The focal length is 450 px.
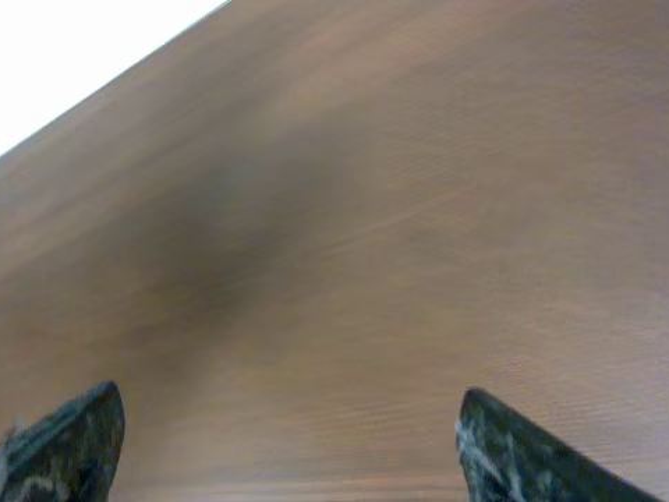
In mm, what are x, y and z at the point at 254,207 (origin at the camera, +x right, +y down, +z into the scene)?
(-59, -32, 328)

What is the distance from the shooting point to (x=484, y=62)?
0.906 feet

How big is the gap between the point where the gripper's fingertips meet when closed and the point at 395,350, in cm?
18.6

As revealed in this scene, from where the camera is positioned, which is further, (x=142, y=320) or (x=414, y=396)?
(x=142, y=320)

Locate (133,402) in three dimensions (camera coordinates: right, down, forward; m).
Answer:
(-0.162, 0.122, 0.350)

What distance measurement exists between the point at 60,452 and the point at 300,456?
244mm

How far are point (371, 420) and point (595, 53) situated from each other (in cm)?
23.9

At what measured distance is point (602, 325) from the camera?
235 mm

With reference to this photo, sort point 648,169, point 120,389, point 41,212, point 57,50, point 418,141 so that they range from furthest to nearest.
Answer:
point 41,212
point 57,50
point 120,389
point 418,141
point 648,169

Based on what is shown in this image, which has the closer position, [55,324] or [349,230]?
[349,230]

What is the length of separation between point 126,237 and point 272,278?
0.154 metres

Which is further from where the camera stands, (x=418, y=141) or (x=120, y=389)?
(x=120, y=389)

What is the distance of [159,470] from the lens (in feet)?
1.083

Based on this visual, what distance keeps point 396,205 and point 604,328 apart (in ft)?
0.415

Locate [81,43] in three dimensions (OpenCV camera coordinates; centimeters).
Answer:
(-23.3, -19.1, 39.4)

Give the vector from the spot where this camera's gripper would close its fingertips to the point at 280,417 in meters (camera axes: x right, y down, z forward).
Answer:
(-0.027, 0.075, 0.202)

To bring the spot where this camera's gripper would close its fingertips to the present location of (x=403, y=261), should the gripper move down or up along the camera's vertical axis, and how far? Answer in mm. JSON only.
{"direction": "up", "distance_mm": 28}

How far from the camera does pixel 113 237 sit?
383 mm

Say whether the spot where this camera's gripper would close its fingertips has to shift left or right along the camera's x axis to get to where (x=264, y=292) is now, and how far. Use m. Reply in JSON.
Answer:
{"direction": "left", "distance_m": 0.041}

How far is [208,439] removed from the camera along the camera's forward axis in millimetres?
317

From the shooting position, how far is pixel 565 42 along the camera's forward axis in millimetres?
260

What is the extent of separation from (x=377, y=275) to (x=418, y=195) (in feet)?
0.180

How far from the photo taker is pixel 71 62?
409mm

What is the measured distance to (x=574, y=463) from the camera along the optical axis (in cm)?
6.6

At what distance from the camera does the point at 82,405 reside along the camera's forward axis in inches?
3.07

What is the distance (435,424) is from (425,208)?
12.4 cm

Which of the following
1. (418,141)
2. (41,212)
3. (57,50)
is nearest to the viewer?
(418,141)
